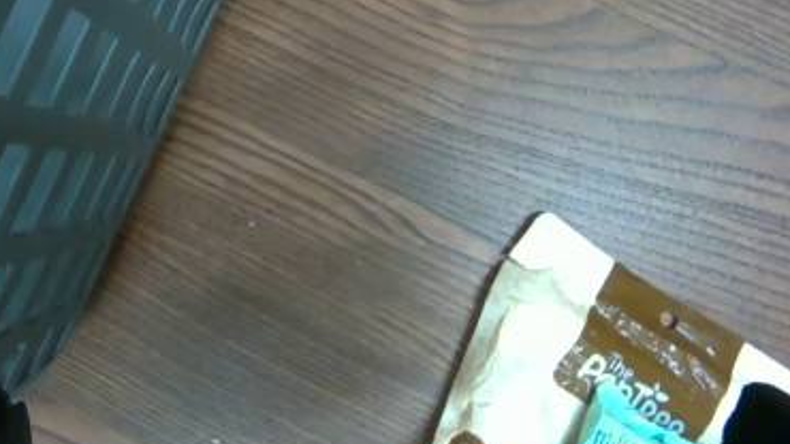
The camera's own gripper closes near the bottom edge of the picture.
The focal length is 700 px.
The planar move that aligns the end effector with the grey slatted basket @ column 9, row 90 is 82 millimeters left and 18 millimeters up.
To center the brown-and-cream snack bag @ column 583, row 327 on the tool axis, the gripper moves 104 millimeters right and 123 millimeters down.
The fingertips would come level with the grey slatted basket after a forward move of 89 millimeters.
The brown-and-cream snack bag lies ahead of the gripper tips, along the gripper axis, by 178 millimeters.
